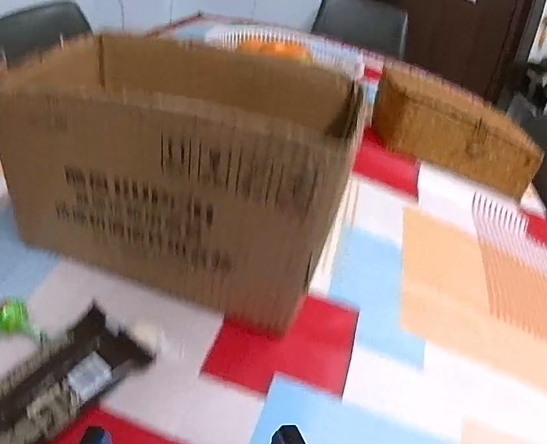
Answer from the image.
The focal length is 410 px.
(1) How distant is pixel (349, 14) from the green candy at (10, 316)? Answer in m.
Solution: 1.719 m.
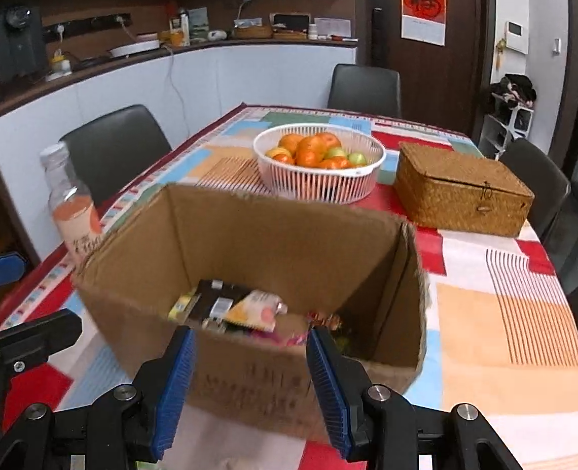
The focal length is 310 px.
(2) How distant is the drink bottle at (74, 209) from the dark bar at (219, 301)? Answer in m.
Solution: 0.225 m.
